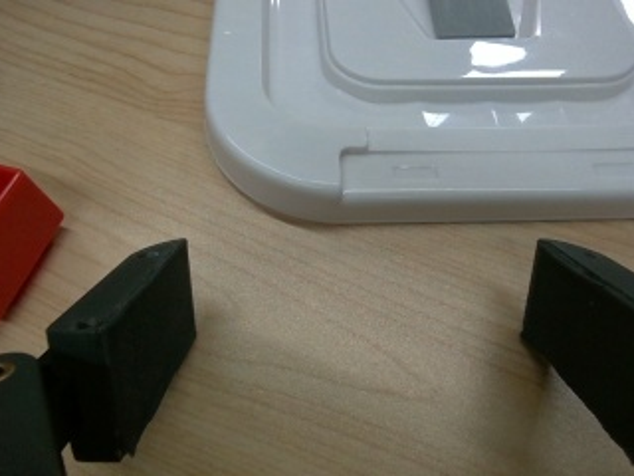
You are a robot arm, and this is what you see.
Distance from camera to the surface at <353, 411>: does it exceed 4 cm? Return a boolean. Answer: True
